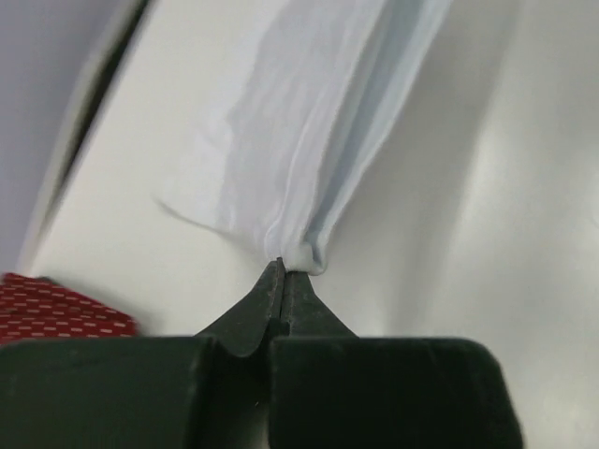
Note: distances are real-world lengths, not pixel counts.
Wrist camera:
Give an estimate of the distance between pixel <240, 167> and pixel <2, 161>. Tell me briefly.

31.0 centimeters

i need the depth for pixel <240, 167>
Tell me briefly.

Somewhere near 38.2 centimeters.

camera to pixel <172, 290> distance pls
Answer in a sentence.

I'd say 37.8 centimeters.

